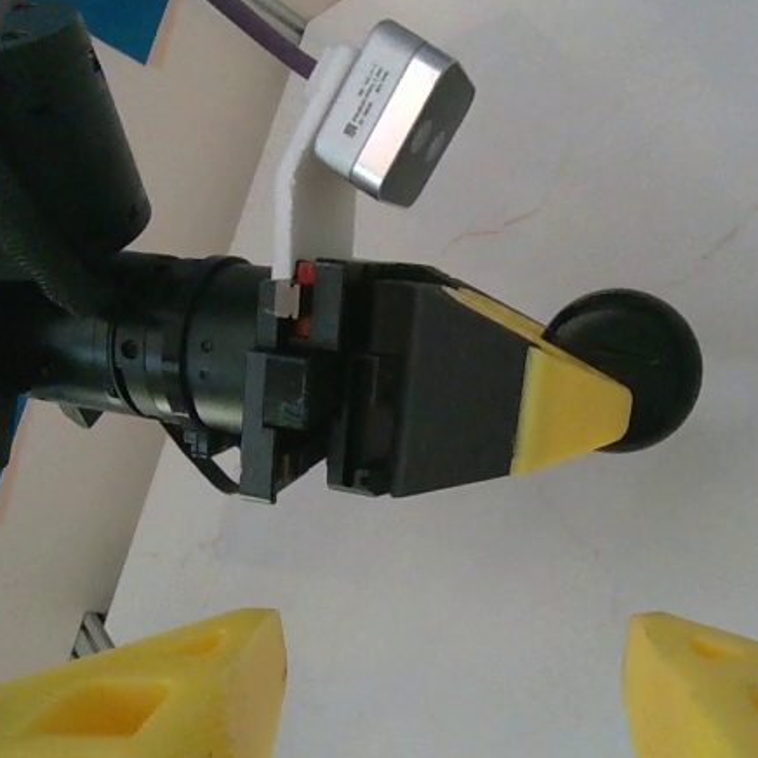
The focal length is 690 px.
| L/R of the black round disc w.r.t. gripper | Right. |
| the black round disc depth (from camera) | 197 mm. |
